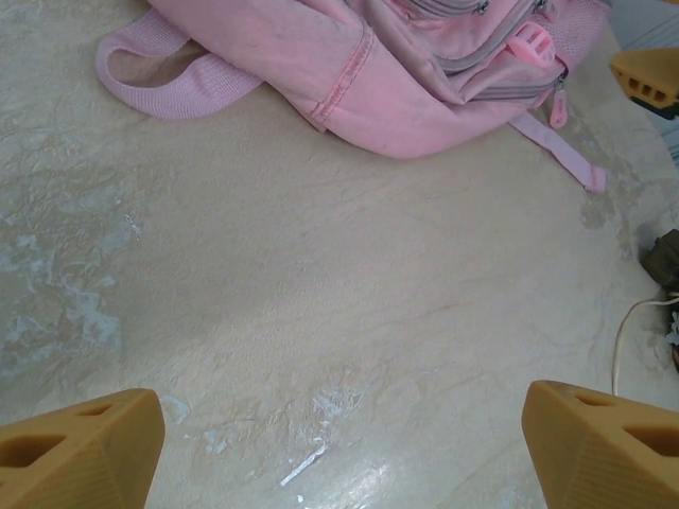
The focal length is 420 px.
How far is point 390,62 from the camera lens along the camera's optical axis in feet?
0.621

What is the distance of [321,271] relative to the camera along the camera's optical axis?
21.5 centimetres

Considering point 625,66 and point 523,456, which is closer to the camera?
point 523,456

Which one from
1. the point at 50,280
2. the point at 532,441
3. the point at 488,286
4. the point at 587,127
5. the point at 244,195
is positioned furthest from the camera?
the point at 587,127

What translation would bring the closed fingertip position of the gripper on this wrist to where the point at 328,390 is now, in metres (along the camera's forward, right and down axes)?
(0.108, -0.005, 0.031)

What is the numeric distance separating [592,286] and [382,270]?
0.201 meters

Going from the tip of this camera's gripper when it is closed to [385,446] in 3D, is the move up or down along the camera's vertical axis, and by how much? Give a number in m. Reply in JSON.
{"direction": "down", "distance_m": 0.062}

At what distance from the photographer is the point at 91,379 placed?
15.7cm

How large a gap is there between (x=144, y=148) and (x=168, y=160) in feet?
0.036

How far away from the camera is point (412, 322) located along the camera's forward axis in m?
0.234

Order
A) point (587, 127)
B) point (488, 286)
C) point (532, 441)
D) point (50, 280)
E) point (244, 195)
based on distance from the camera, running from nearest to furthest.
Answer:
point (532, 441), point (50, 280), point (244, 195), point (488, 286), point (587, 127)

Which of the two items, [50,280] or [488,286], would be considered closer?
[50,280]

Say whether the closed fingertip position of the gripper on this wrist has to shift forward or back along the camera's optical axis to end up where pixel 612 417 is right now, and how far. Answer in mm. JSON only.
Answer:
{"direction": "back", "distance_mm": 20}

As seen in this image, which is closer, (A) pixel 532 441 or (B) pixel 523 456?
(A) pixel 532 441

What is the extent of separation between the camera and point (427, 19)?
0.224 meters

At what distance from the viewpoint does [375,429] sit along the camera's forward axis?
0.207m

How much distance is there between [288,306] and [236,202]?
0.057 m

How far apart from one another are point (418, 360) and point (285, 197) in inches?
4.50

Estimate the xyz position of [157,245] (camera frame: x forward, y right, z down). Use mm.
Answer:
(180, -77, -4)

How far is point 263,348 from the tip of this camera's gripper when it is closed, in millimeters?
105

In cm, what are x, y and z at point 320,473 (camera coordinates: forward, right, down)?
(18.9, -0.7, 10.0)

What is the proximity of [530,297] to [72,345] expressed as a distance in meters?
0.270

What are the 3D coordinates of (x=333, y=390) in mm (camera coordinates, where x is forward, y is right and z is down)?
(202, -1, 66)

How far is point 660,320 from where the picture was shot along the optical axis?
1.194 ft

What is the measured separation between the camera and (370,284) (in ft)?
0.746

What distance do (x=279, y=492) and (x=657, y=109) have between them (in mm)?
378

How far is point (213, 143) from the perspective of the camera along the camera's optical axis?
204 mm
